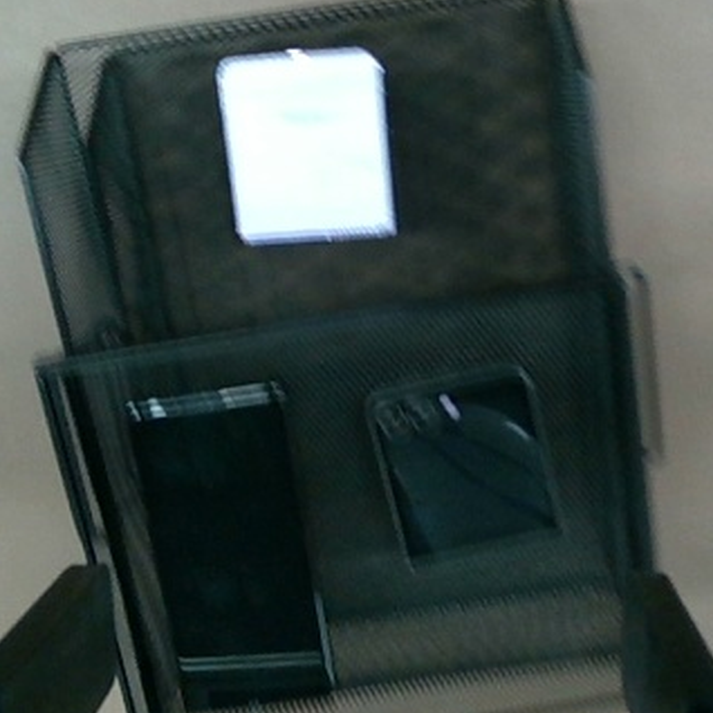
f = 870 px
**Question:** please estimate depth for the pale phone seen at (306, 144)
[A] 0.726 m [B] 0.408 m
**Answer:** B

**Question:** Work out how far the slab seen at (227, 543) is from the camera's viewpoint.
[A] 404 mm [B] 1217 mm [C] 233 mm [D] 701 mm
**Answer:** A

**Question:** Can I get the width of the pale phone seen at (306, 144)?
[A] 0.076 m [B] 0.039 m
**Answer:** A

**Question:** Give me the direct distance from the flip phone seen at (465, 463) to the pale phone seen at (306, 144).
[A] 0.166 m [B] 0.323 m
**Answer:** A

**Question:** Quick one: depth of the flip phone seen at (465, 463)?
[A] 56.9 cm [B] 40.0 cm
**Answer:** B

